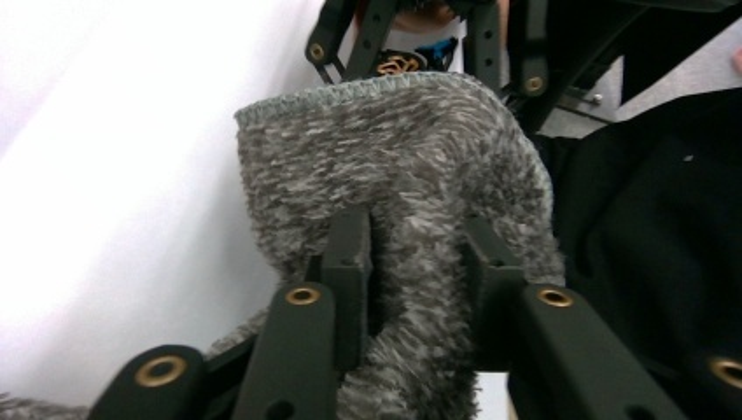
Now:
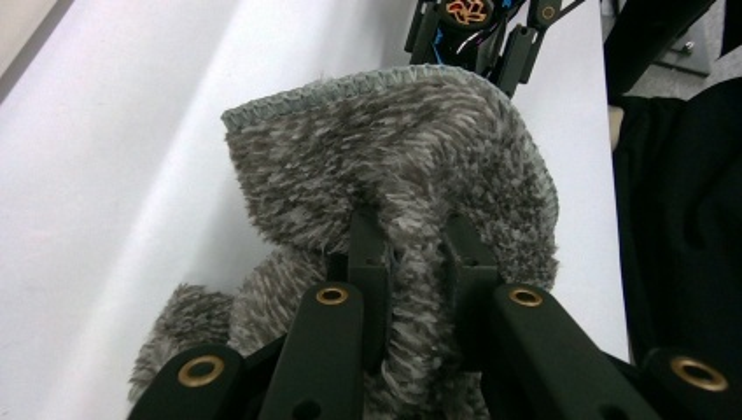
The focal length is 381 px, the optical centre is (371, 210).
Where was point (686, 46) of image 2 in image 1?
[595, 97]
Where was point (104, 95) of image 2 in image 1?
out of view
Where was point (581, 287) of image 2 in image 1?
hidden
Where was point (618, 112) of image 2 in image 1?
hidden
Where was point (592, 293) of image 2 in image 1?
hidden
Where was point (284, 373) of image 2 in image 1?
on the gripper
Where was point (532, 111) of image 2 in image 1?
hidden
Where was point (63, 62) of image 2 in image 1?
out of view
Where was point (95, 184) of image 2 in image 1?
out of view
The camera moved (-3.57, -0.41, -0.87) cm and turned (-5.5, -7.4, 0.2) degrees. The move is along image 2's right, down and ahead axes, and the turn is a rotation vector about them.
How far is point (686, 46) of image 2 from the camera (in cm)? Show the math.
In image 1: (595, 97)
Lens distortion: small
With the camera's turn undone = (595, 97) rotated by (5.5, 7.4, -0.2) degrees = (677, 42)
Parallax in x = 677 - 686 = -9 px, too small to triangulate
Depth by eye ≈ 109.9 cm
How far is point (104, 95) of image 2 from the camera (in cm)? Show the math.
In image 1: out of view, so can't triangulate
Depth by eye ≈ 19.4 cm
